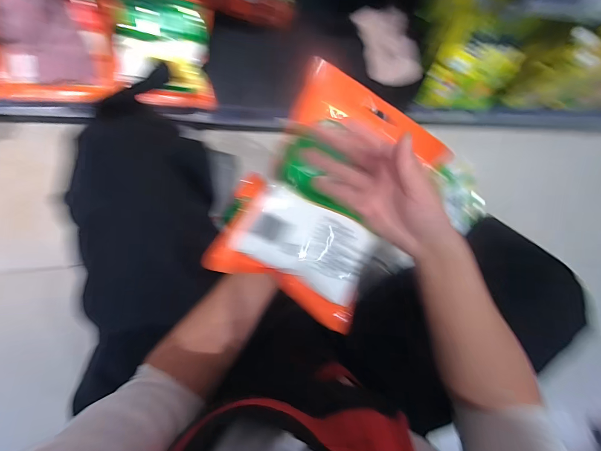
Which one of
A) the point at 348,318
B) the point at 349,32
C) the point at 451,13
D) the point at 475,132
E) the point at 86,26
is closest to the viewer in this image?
the point at 348,318

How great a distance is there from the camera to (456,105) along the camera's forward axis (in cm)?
64.4

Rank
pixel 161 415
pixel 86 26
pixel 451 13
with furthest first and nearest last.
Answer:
pixel 451 13, pixel 86 26, pixel 161 415

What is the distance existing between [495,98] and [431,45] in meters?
0.194

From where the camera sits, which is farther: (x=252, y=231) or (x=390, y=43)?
(x=390, y=43)

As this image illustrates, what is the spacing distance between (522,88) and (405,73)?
0.251m

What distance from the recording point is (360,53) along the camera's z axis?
0.620 meters

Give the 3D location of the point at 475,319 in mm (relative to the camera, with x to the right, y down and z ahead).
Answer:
(171, 93, 289)

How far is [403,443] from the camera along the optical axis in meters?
0.223

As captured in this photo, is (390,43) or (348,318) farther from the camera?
(390,43)

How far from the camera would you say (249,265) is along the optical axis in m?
0.288

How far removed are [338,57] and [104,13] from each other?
43.5 centimetres

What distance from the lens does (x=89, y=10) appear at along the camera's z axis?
474 millimetres

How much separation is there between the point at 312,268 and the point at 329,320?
0.207 feet

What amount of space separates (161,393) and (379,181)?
0.992ft

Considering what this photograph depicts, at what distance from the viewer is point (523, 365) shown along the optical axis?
0.292 m

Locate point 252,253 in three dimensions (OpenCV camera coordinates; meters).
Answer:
(-0.049, 0.029, 0.285)

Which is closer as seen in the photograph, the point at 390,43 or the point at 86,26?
the point at 86,26

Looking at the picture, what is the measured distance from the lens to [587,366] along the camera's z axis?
927 millimetres

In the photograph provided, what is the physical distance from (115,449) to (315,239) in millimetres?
228

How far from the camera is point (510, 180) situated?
0.771 m

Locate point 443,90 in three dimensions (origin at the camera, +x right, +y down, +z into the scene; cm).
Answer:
(29.2, -27.5, 61.2)

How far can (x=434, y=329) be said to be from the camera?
324mm
